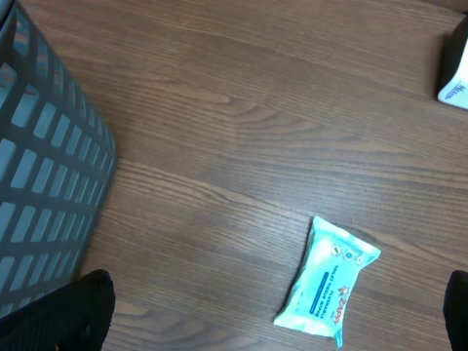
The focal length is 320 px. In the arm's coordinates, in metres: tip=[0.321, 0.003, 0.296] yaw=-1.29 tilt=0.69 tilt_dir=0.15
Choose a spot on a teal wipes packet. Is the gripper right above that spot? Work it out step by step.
Teal wipes packet: at (338, 253)
Going straight down, the gripper lands at: (245, 260)
Offset right in the picture: about 0.109 m
Offset up in the picture: about 0.009 m
Picture right, in the arm's axes = (cos(yaw), sin(yaw)) = (cos(-1.29), sin(-1.29)) = (0.277, -0.961)
Picture up, in the arm's axes = (-sin(yaw), cos(yaw)) = (0.961, 0.277)
Move = offset right * picture right + offset up * picture up = 0.109 * (0.277, -0.961) + 0.009 * (0.961, 0.277) = (0.039, -0.102) m
Goal = tip + move = (0.321, 0.003) + (0.039, -0.102) = (0.360, -0.099) m
Length of the move = sqrt(0.039^2 + (-0.102)^2) = 0.109 m
Lined up (within 0.02 m)? 0.109 >= 0.02, so no
